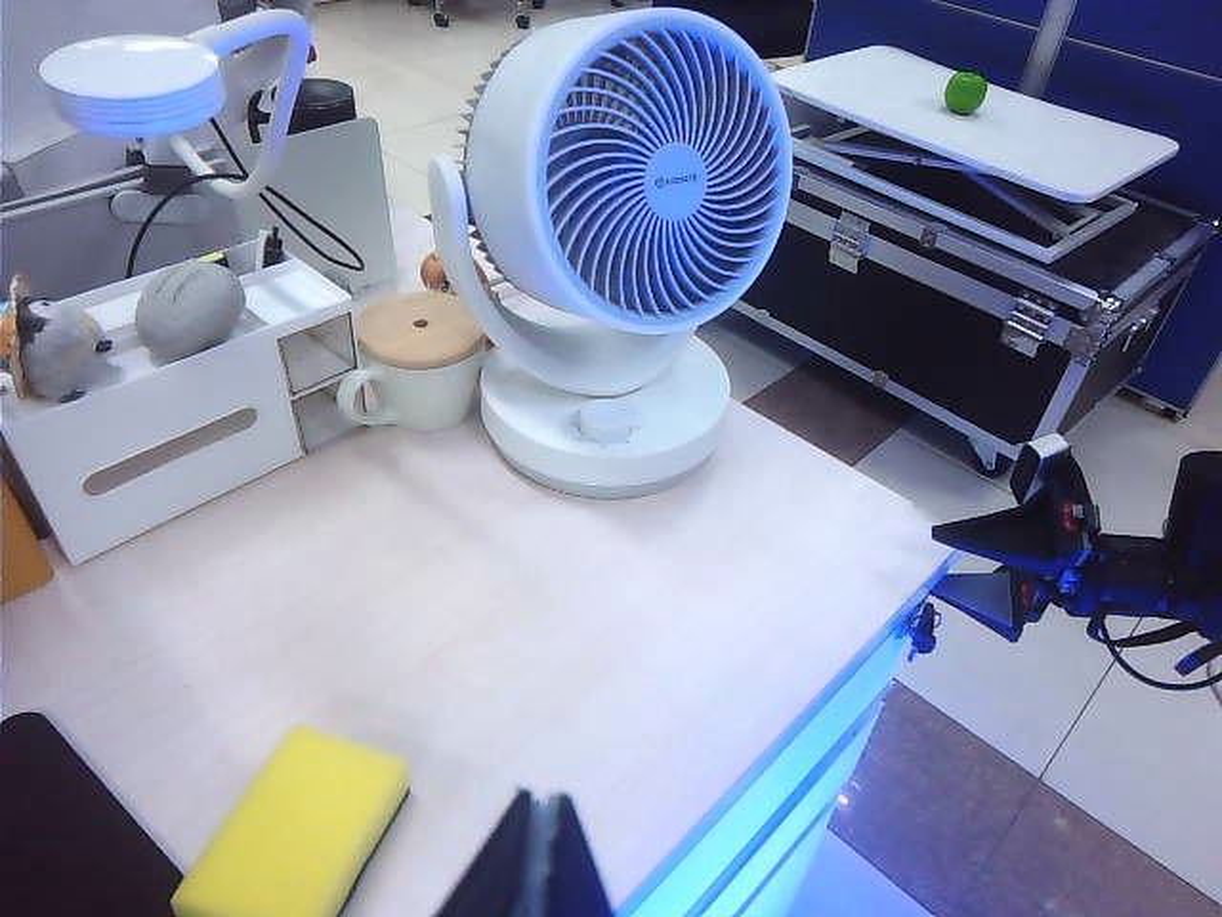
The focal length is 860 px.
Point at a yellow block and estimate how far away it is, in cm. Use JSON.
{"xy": [291, 849], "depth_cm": 42.4}
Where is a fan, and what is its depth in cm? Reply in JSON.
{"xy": [621, 182], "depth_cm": 53.2}
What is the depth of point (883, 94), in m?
1.851
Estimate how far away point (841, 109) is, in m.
1.778
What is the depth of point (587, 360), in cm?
67.5
